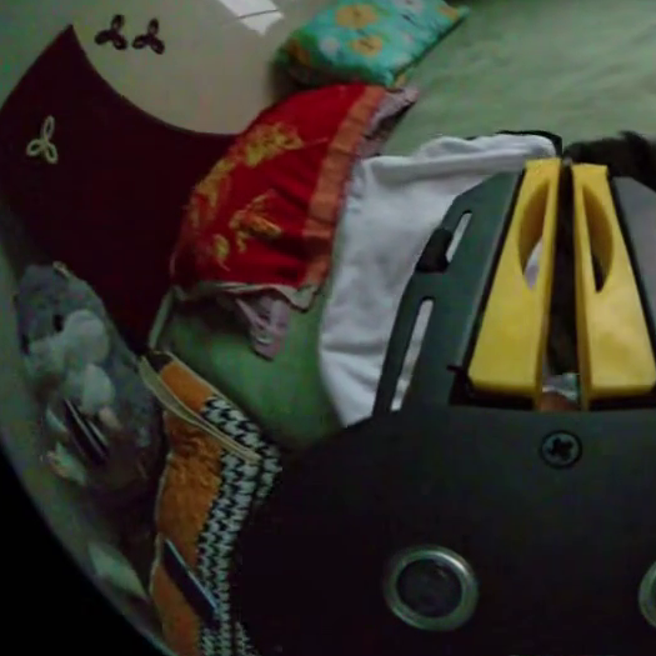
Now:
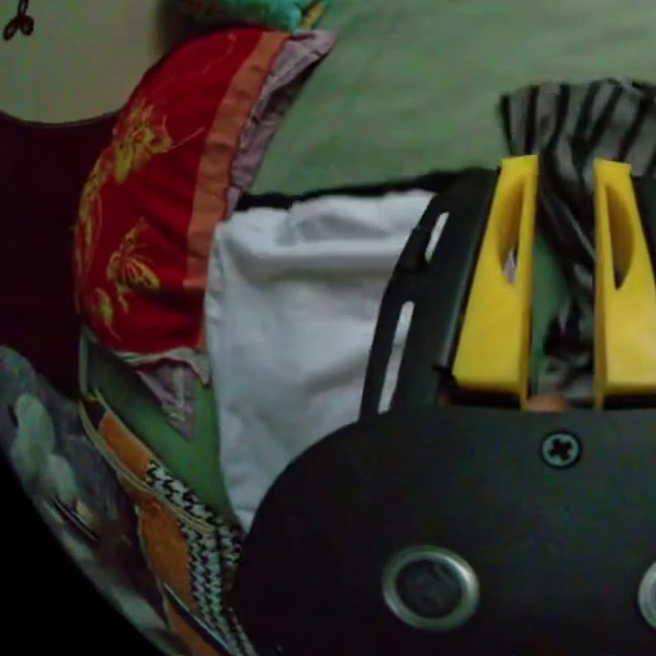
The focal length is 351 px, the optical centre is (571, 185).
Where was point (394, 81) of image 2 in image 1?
[468, 112]
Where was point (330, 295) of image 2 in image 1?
[444, 184]
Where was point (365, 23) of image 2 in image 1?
[440, 83]
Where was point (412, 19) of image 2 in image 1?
[475, 78]
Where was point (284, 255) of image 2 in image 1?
[413, 164]
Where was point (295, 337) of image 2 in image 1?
[417, 208]
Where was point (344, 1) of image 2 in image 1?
[422, 72]
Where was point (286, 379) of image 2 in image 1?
[406, 231]
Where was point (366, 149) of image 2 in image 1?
hidden
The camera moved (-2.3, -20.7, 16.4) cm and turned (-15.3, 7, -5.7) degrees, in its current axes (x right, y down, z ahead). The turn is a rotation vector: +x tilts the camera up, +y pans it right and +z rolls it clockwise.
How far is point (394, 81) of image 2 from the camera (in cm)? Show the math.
Match in image 1: (468, 112)
Lens distortion: too large to triangulate
Depth by eye ≈ 44.2 cm
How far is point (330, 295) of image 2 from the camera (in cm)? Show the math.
Match in image 1: (444, 184)
Lens distortion: too large to triangulate
Depth by eye ≈ 21.5 cm
